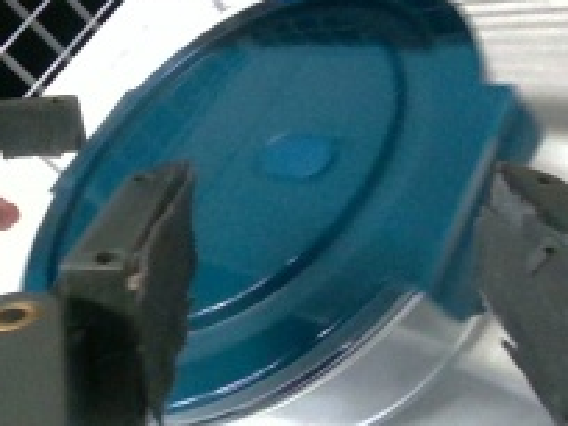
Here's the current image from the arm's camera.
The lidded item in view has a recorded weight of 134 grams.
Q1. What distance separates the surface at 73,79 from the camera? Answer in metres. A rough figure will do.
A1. 0.51

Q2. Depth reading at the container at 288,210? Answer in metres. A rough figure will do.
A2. 0.14

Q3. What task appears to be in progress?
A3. Possibly gripping or handling a container's lid.

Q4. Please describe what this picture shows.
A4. A clear container with a teal oval lid is seen up close between dark, worn gripper fingers, with a pale surface and part of a wire grid in the background.

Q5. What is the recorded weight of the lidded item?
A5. 134 grams.

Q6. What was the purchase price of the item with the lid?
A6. The purchase price cannot be determined from the photo.

